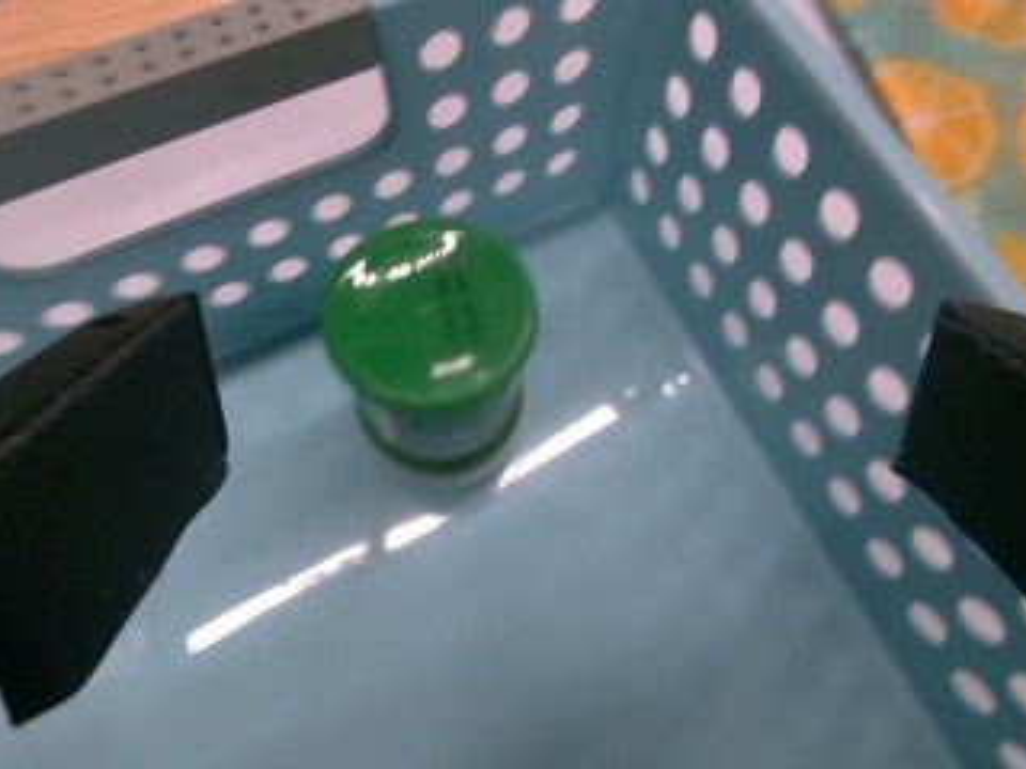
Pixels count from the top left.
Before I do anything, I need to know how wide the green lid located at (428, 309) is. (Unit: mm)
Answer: roughly 39 mm
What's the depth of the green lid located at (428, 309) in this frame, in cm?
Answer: roughly 12.6 cm
